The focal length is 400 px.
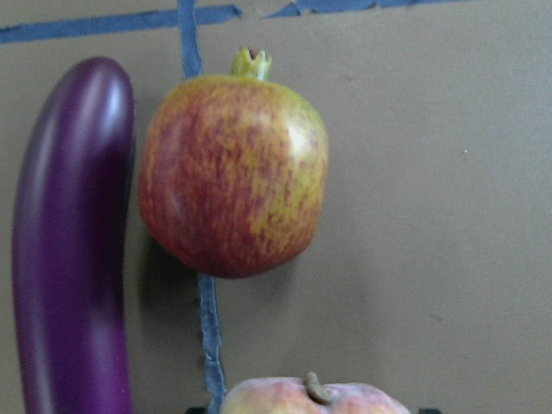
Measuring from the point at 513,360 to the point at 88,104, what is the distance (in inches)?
8.88

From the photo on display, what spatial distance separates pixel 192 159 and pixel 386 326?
124 mm

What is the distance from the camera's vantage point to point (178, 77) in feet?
0.68

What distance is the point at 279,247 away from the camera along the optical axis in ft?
0.45

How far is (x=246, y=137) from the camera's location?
12.6 centimetres

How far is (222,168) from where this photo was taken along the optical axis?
125mm

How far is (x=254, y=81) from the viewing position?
138mm

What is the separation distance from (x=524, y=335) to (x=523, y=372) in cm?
1.7

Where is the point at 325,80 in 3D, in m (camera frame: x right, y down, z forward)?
(0.025, -0.065, 0.207)

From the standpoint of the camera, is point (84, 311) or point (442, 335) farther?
point (442, 335)

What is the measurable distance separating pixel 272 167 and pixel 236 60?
0.187 feet

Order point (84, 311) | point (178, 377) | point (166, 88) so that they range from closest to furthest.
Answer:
1. point (84, 311)
2. point (178, 377)
3. point (166, 88)

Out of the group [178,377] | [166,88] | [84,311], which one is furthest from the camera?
[166,88]

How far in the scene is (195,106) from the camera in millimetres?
128

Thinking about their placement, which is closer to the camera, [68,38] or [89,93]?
[89,93]

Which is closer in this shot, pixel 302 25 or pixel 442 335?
pixel 442 335

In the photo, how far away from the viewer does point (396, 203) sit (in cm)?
19.8

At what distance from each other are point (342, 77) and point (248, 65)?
70mm

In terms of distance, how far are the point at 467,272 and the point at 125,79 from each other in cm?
18.6

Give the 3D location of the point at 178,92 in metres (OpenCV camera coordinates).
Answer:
(-0.033, -0.038, 0.135)

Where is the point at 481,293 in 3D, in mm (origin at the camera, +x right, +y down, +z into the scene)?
(99, 42, 192)

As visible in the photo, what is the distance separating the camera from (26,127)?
0.20m

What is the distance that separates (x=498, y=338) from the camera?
0.19m
